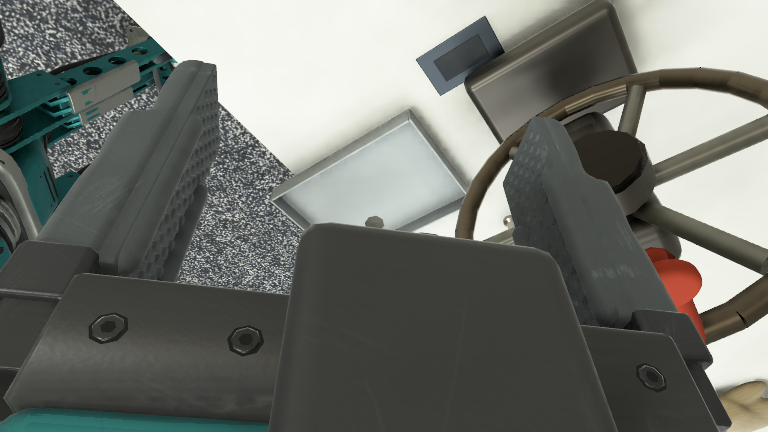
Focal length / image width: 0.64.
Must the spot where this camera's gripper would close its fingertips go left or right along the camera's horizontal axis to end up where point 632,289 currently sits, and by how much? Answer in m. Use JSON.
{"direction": "right", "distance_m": 0.055}

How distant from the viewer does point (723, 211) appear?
0.710m

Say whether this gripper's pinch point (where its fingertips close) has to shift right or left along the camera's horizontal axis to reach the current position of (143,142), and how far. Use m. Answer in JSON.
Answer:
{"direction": "left", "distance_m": 0.049}

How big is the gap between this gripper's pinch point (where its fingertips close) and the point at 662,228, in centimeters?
27.9

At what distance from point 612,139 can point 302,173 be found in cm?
38.9

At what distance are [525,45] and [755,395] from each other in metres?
1.005

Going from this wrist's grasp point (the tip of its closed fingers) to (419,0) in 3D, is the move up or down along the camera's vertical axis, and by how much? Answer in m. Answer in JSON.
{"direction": "up", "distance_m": 0.191}

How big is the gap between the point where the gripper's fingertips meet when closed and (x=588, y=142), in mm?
282

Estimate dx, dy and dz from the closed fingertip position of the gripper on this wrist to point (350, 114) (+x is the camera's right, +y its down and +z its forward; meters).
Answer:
(-0.037, -0.094, 0.435)

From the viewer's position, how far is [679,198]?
0.691 metres

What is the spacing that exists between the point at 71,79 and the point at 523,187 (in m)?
0.865

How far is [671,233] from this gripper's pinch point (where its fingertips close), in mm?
311

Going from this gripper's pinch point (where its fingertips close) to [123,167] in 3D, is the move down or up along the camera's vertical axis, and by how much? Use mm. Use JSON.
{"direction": "down", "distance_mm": 17}

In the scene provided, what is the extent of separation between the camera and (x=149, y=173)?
4.04 inches

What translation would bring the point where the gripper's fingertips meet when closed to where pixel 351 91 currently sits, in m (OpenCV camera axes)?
(-0.034, -0.116, 0.415)

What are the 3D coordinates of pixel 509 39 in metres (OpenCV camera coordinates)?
(0.135, -0.189, 0.531)

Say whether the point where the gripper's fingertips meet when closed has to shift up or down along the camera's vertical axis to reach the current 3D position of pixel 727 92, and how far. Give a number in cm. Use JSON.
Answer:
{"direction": "up", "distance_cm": 7.0}

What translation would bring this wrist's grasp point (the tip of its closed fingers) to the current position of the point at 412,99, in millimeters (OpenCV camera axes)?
(37, -109, 423)

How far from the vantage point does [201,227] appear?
1904mm

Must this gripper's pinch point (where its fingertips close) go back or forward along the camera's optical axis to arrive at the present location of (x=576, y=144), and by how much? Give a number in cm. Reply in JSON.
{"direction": "forward", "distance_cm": 23.5}
